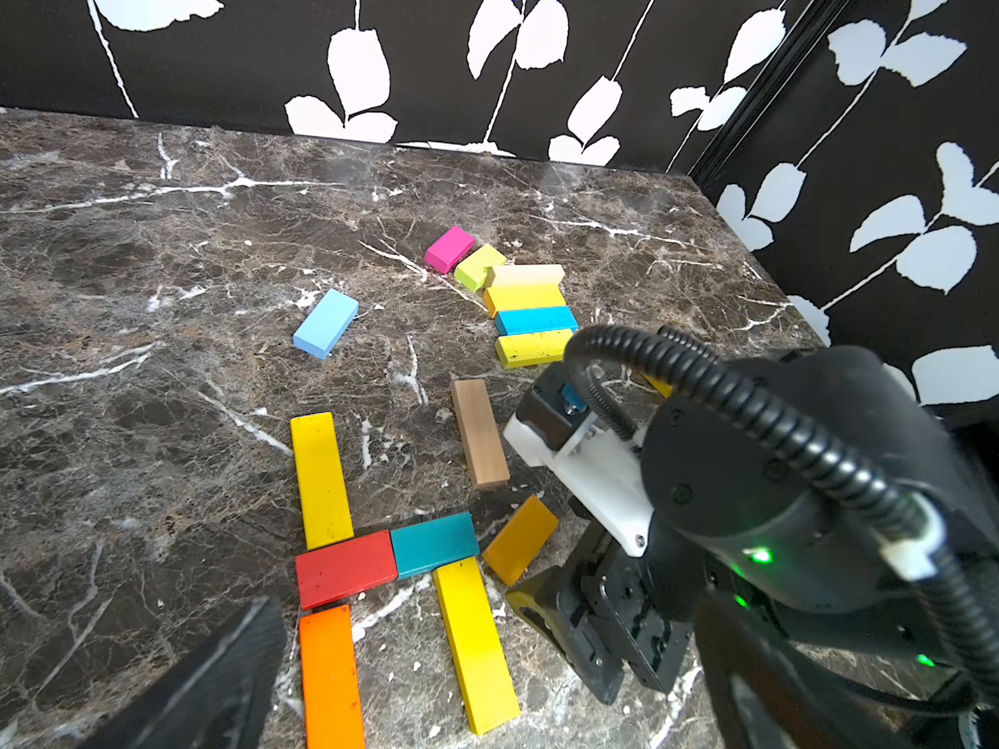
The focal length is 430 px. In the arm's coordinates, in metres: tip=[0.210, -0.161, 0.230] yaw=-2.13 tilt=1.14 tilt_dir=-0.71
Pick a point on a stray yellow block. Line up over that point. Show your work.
Stray yellow block: at (488, 691)
Spot straight below the gripper: (373, 676)
Error right in the picture ≈ 0.070 m
Error up in the picture ≈ -0.006 m
Picture right, in the arm's axes = (cos(yaw), sin(yaw)) = (cos(-2.13), sin(-2.13)) = (-0.531, -0.848)
Picture up, in the arm's axes = (-sin(yaw), cos(yaw)) = (0.848, -0.531)
Move = error right × picture right + error up × picture up = 0.070 × (-0.531, -0.848) + (-0.006) × (0.848, -0.531) = (-0.042, -0.056) m
Goal = tip + move = (0.210, -0.161) + (-0.042, -0.056) = (0.168, -0.217) m
Distance to move = √((-0.042)² + (-0.056)²) = 0.070 m
Lined up to begin with (within 0.02 m)? 0.070 ≥ 0.02, so no
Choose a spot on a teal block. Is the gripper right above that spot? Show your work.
Teal block: at (437, 543)
Spot straight below the gripper: (373, 676)
Error right in the picture ≈ 0.031 m
Error up in the picture ≈ 0.073 m
Picture right, in the arm's axes = (cos(yaw), sin(yaw)) = (cos(-2.13), sin(-2.13)) = (-0.531, -0.848)
Picture up, in the arm's axes = (-sin(yaw), cos(yaw)) = (0.848, -0.531)
Move = error right × picture right + error up × picture up = 0.031 × (-0.531, -0.848) + 0.073 × (0.848, -0.531) = (0.045, -0.065) m
Goal = tip + move = (0.210, -0.161) + (0.045, -0.065) = (0.255, -0.226) m
Distance to move = √(0.045² + (-0.065)²) = 0.079 m
Lined up (within 0.02 m)? 0.079 ≥ 0.02, so no
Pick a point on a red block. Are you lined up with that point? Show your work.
Red block: at (348, 567)
Spot straight below the gripper: (373, 676)
Error right in the picture ≈ -0.026 m
Error up in the picture ≈ 0.055 m
Picture right, in the arm's axes = (cos(yaw), sin(yaw)) = (cos(-2.13), sin(-2.13)) = (-0.531, -0.848)
Picture up, in the arm's axes = (-sin(yaw), cos(yaw)) = (0.848, -0.531)
Move = error right × picture right + error up × picture up = -0.026 × (-0.531, -0.848) + 0.055 × (0.848, -0.531) = (0.060, -0.007) m
Goal = tip + move = (0.210, -0.161) + (0.060, -0.007) = (0.270, -0.168) m
Distance to move = √(0.060² + (-0.007)²) = 0.060 m
Lined up (within 0.02 m)? 0.060 ≥ 0.02, so no
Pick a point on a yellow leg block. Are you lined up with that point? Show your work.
Yellow leg block: at (529, 527)
Spot straight below the gripper: (373, 676)
Error right in the picture ≈ 0.102 m
Error up in the picture ≈ 0.091 m
Picture right, in the arm's axes = (cos(yaw), sin(yaw)) = (cos(-2.13), sin(-2.13)) = (-0.531, -0.848)
Picture up, in the arm's axes = (-sin(yaw), cos(yaw)) = (0.848, -0.531)
Move = error right × picture right + error up × picture up = 0.102 × (-0.531, -0.848) + 0.091 × (0.848, -0.531) = (0.023, -0.135) m
Goal = tip + move = (0.210, -0.161) + (0.023, -0.135) = (0.233, -0.296) m
Distance to move = √(0.023² + (-0.135)²) = 0.137 m
Lined up (within 0.02 m)? 0.137 ≥ 0.02, so no
